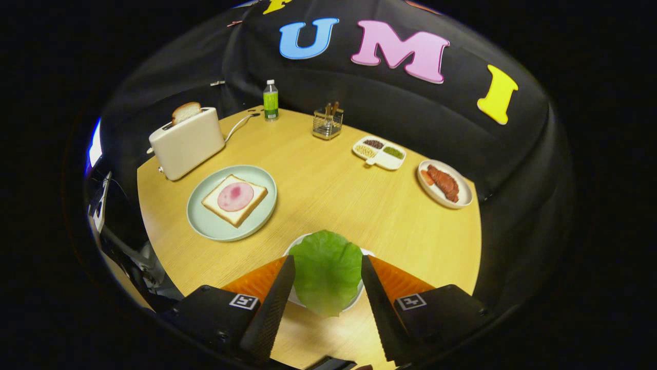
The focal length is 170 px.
Question: Out of the spot at <211, 176> and the spot at <307, 67>, which is closer in?
Answer: the spot at <211, 176>

Question: what's the real distance the spot at <333, 118> to the spot at <211, 176>
In centimeters, please.
Answer: 39.2 centimeters

Question: Is it the spot at <333, 118> or the spot at <273, 251> that's closer to the camera?
Answer: the spot at <273, 251>

Question: More than 57 centimeters between the camera and the spot at <435, 189>? Yes or no?
Answer: no

Question: Between the spot at <246, 196> and the spot at <304, 116>, which is further from where the shot was taken?
Answer: the spot at <304, 116>

Question: How far do you reckon the spot at <307, 67> is from the spot at <304, 116> (centimeters)?
Answer: 28.0 centimeters

Question: Checking: how far is the spot at <246, 196> from the spot at <273, 251> (centimeters)?
Answer: 13.0 centimeters

